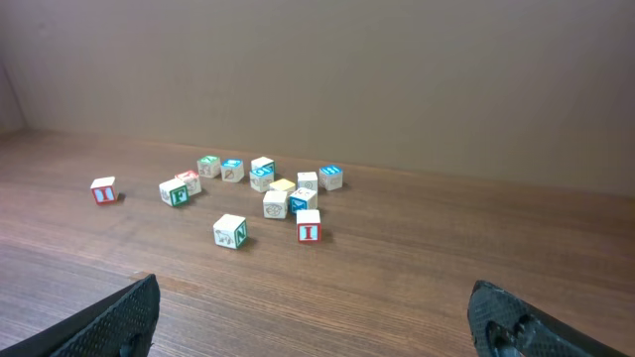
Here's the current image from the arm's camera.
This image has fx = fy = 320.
(1) So is the pale apple-marked cube @ (276, 197) left of the fingers, or right of them?
Solution: left
(2) Tell me which way, left or right, the TCP should go for the green-edged neighbour cube @ (173, 188).
Solution: left
(3) At what distance from the camera does the green-edged neighbour cube @ (173, 188) appear, in cm? No need to be exact. Digits only.
Solution: 49
(4) If the gripper moves 47 centimeters in the direction it points, is it still short of the pale apple-marked cube @ (276, 197), or not? Write 1 for yes and 0 for no.
Solution: 0
